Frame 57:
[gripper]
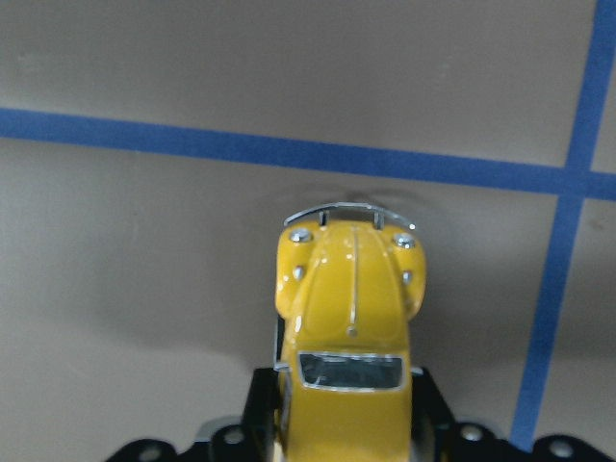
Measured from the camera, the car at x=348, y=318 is 13.3 cm away.
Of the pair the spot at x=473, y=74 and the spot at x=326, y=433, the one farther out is the spot at x=473, y=74.
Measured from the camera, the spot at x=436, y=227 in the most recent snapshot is 16.8 cm away.
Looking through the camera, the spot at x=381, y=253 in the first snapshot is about 14.0 cm away.
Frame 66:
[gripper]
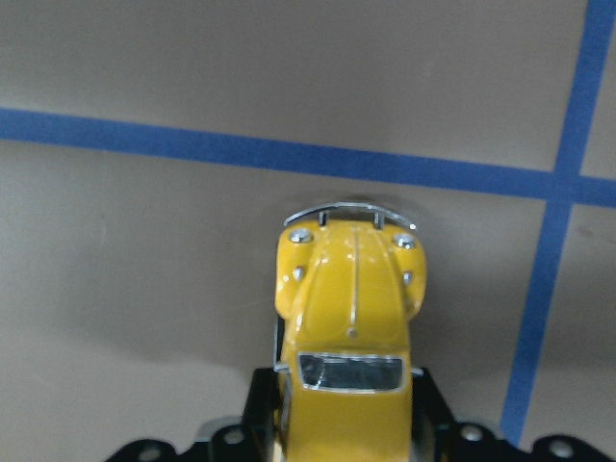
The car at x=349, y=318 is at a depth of 12.9 cm.
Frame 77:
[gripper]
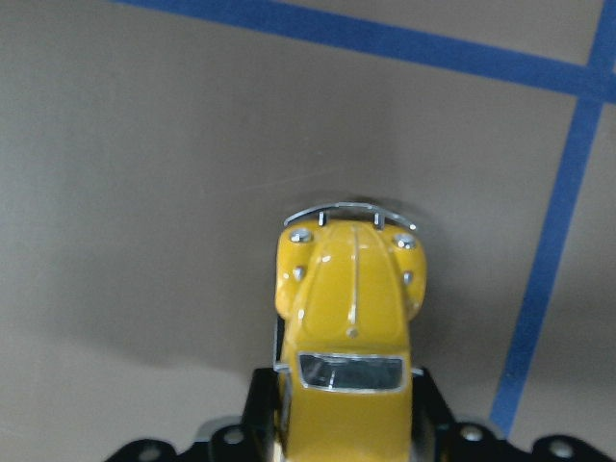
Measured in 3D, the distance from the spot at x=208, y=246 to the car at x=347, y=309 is 5.6 cm.
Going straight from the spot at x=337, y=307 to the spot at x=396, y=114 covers 6.9 cm.
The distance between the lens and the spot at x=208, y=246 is 15.6 cm.
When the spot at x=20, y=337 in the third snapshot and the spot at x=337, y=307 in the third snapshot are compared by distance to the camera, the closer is the spot at x=337, y=307 in the third snapshot.
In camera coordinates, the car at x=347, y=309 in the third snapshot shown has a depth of 13.1 cm.
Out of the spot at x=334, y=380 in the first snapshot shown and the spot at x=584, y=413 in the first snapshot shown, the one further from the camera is the spot at x=584, y=413 in the first snapshot shown.
